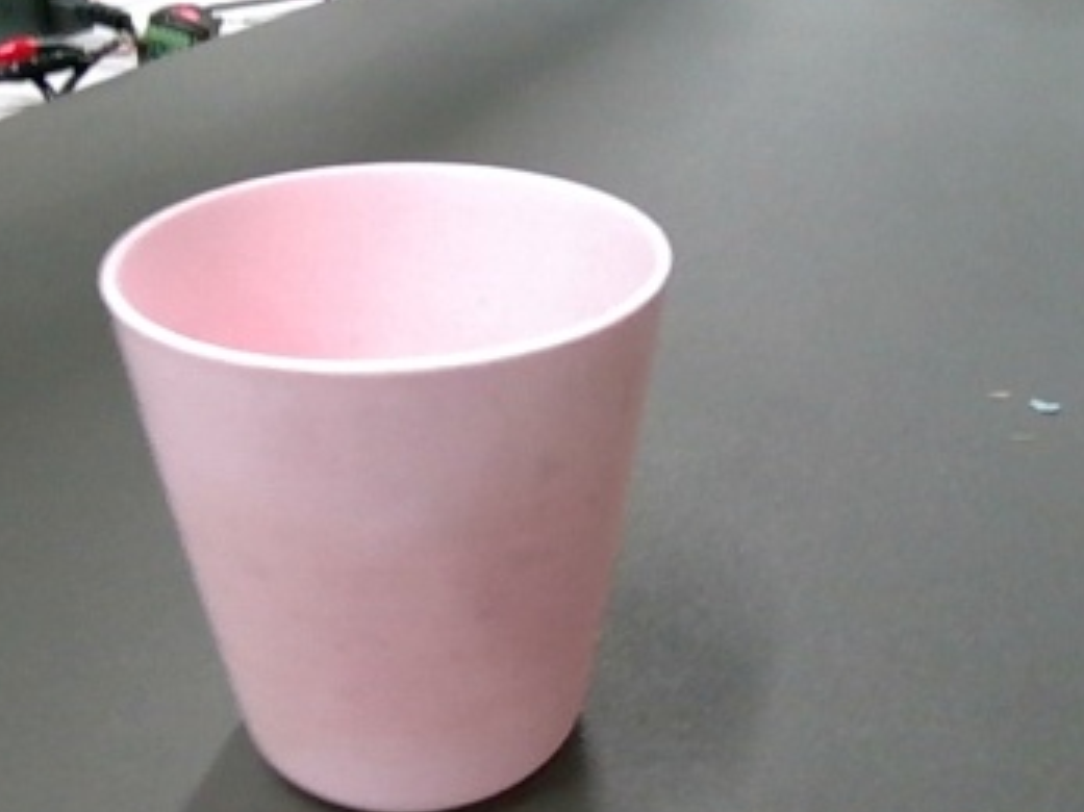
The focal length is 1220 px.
Input: Can the hand, opened 4 cm, get around the tumbler? Return a boolean.
Output: False
Input: Tell me how long the tumbler is, end to end. (Unit: centimeters) Digits only.
Output: 10.0
